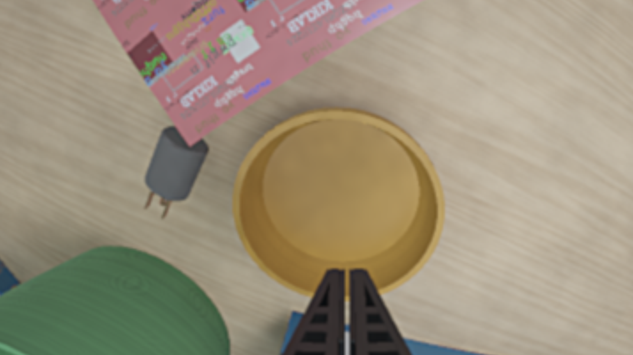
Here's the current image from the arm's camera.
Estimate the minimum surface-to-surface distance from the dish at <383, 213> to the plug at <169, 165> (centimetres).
2.4
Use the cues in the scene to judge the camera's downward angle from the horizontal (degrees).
66
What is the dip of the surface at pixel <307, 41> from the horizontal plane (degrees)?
0
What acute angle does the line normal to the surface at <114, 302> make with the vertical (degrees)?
77
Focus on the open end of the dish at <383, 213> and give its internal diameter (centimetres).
11.0
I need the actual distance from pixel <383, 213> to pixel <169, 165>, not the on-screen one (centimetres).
13.1
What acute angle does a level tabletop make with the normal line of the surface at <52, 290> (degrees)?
13
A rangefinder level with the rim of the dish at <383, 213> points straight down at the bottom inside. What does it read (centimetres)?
2.8
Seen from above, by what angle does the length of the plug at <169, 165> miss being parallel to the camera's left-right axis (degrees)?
61
